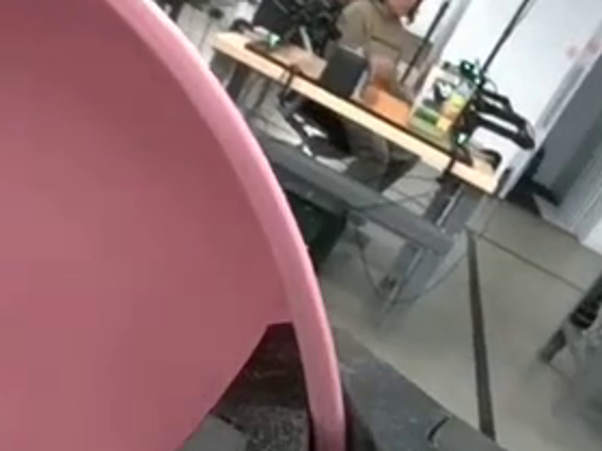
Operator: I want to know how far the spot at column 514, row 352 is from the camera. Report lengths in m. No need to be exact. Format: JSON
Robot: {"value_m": 3.90}
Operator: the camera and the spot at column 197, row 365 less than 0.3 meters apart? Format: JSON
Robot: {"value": true}
